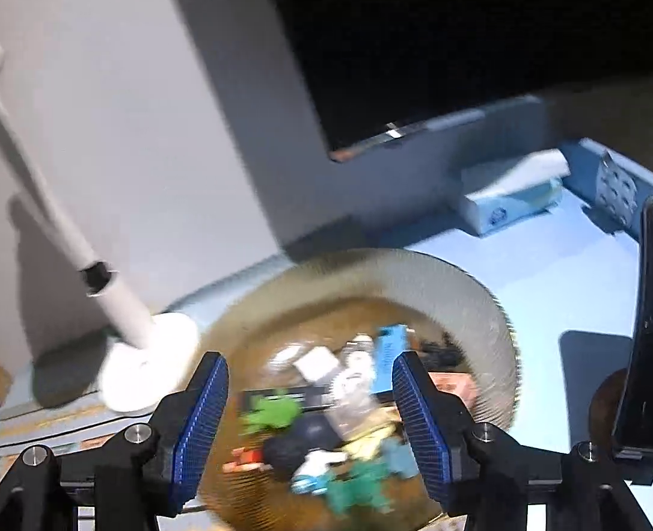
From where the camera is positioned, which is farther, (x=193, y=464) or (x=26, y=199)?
(x=26, y=199)

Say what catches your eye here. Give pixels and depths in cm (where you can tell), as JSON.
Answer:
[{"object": "tissue box", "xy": [501, 194], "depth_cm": 39.2}, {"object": "white block", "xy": [315, 362], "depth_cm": 32.3}, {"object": "amber glass dish", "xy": [477, 313]}]

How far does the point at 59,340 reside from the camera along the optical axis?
491mm

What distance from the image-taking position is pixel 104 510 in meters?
0.049

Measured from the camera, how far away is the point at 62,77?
296 mm

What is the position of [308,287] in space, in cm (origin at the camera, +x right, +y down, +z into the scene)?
(-1.8, 2.2, 36.7)

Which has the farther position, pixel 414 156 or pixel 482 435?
pixel 414 156

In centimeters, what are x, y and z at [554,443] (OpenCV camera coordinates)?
(17.5, 13.4, 21.9)

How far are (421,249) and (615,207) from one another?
0.854 feet

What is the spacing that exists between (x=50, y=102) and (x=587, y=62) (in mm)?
605

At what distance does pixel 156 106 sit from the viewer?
1.136 feet

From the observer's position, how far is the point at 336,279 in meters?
0.366

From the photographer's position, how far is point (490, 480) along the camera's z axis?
6.2 cm

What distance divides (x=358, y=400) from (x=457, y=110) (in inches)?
10.71

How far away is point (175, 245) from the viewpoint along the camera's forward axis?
1.466 ft

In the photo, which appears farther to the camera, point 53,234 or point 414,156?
point 414,156

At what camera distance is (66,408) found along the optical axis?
1.317 feet

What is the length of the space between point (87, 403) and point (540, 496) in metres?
0.520
